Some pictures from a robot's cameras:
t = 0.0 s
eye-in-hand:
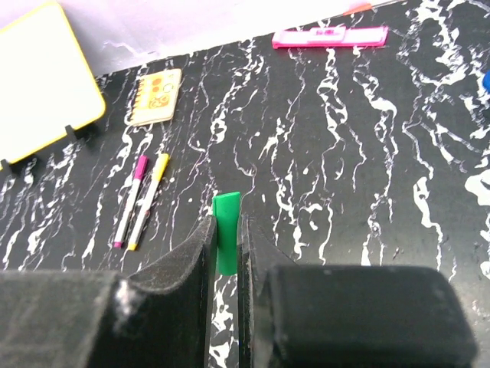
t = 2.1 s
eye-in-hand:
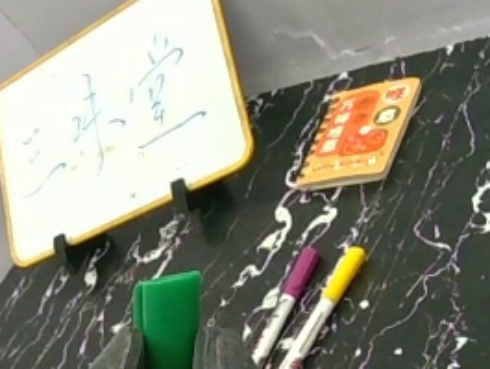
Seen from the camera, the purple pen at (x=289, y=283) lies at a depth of 493 millimetres.
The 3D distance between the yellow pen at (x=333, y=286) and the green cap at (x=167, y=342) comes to 338 millimetres.
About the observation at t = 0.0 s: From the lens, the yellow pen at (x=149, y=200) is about 416 millimetres away.
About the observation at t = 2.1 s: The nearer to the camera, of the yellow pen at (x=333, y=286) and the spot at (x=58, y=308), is the yellow pen at (x=333, y=286).
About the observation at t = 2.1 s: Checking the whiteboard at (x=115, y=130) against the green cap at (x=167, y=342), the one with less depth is the green cap.
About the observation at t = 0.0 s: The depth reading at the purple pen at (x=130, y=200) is 427 millimetres.
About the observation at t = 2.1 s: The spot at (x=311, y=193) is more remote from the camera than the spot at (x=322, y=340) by 120 millimetres.
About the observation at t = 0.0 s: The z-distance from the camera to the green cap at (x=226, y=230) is 143 millimetres.
